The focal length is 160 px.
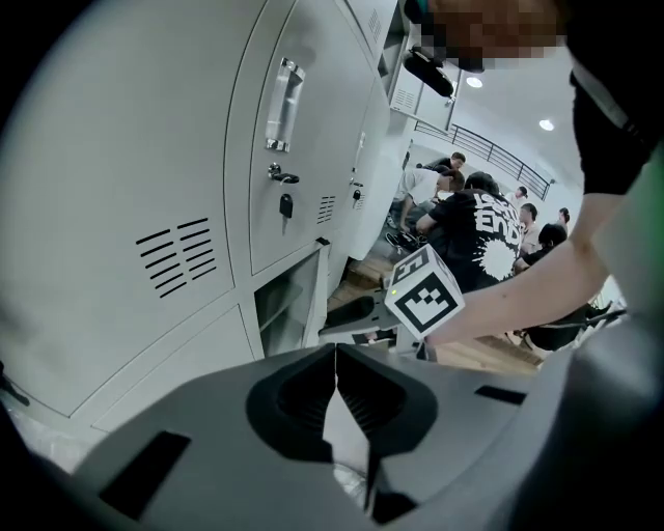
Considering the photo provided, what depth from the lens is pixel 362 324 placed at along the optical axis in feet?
0.638

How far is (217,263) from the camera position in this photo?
0.151 meters

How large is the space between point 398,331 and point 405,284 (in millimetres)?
60

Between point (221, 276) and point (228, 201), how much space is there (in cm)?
8.6

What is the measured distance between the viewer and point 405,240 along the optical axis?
1.086 m

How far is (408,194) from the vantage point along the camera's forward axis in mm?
1291

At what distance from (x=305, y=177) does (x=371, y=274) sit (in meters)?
0.748

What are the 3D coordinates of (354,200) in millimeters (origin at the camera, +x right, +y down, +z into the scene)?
(75, -218, 498)

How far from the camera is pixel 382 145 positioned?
0.512 metres

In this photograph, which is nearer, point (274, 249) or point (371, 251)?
point (274, 249)

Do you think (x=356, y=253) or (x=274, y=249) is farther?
(x=356, y=253)

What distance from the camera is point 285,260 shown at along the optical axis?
28.4 centimetres

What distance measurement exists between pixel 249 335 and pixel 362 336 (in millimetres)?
208

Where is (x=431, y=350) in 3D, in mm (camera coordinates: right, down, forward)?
(147, 126, 194)

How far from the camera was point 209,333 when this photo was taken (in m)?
0.166

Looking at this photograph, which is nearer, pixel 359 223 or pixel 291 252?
pixel 291 252

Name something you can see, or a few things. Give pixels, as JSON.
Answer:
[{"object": "ajar door", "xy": [319, 299]}]

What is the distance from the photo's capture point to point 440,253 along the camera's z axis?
670 mm
